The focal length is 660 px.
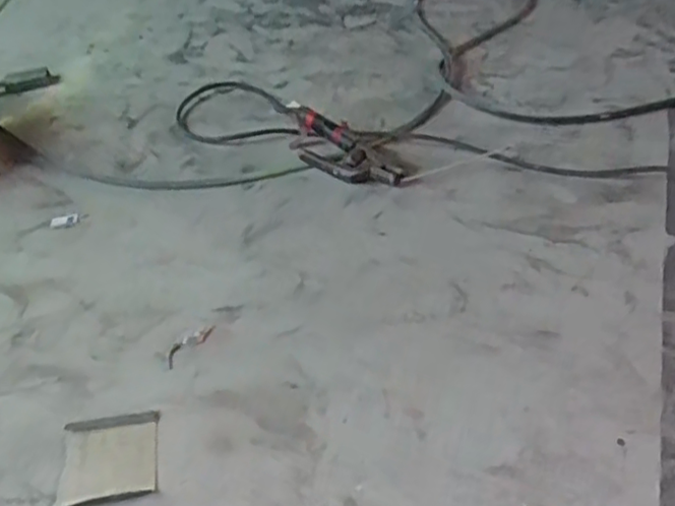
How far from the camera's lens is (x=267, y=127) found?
1239 mm

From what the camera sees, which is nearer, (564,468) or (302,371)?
(564,468)

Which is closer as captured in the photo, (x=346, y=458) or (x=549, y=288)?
(x=346, y=458)

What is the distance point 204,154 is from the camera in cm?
121.2

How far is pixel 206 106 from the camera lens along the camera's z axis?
1312mm

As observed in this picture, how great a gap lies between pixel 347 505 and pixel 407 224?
1.538 ft

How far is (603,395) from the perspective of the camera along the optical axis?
808 millimetres

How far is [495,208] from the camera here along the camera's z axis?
1.090 m

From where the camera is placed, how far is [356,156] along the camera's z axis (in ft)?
3.738

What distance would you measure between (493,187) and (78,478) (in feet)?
2.475

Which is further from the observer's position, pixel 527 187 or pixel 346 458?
pixel 527 187

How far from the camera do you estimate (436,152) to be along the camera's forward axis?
1.144 metres

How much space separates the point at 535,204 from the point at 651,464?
1.541ft

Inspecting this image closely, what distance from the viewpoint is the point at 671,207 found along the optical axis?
105.2 centimetres

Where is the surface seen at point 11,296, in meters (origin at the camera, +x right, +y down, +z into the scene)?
(-0.498, 0.066, 1.014)

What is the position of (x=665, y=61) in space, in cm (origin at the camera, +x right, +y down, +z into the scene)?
(65.5, -38.3, 132.4)

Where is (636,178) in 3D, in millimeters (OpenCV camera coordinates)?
(490, -122, 1084)

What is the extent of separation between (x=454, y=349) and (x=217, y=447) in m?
0.326

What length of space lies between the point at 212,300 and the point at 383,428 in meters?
0.332

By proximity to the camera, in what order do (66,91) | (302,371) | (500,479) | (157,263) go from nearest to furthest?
(500,479), (302,371), (157,263), (66,91)

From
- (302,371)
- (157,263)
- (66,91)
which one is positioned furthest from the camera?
(66,91)

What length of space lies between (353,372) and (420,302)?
0.478 feet

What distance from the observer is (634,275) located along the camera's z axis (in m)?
0.942
